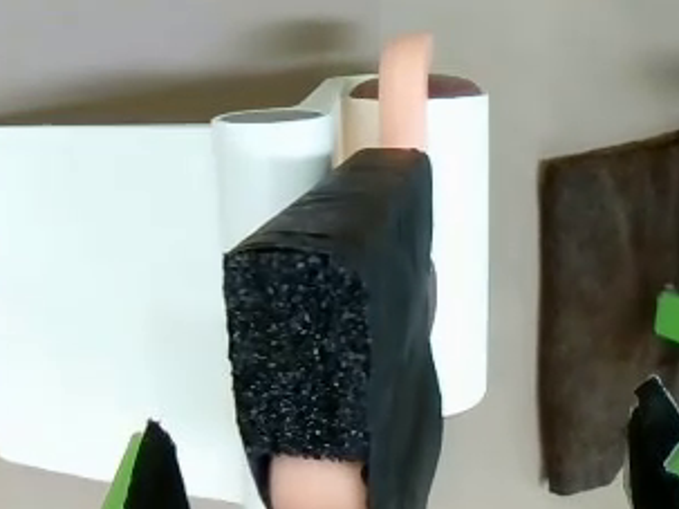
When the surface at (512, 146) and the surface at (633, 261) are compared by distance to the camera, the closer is the surface at (512, 146).
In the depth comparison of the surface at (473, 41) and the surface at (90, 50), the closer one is the surface at (90, 50).
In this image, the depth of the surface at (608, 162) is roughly 35.3 cm.
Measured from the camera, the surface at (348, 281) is 11.0 cm away.
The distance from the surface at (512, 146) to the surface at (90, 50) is 17.6 cm.
